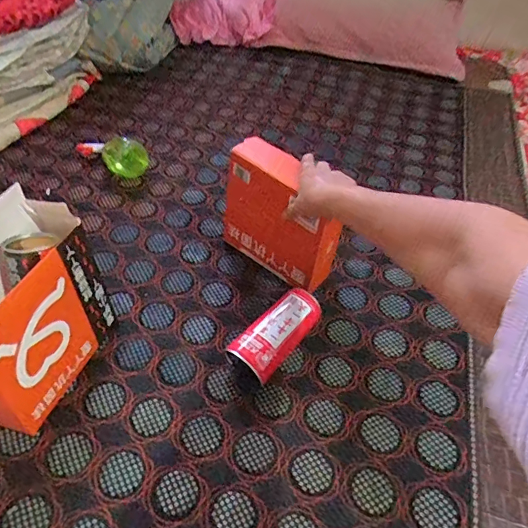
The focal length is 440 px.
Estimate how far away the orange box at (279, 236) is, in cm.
72.5
